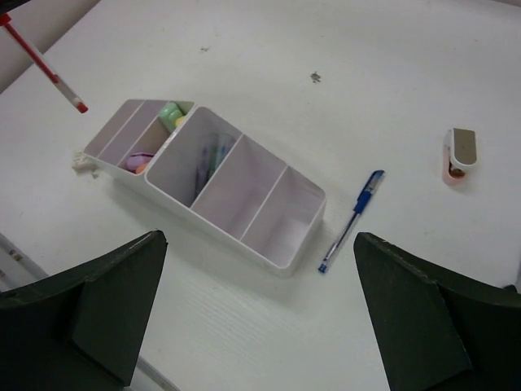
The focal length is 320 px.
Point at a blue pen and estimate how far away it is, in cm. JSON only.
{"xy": [352, 220], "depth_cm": 38.2}
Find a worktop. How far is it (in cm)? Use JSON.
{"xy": [366, 65], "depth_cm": 47.5}
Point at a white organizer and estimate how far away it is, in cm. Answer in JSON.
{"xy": [213, 228], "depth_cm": 30.2}
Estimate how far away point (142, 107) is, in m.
0.383
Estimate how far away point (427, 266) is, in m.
0.097
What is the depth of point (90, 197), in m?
0.447
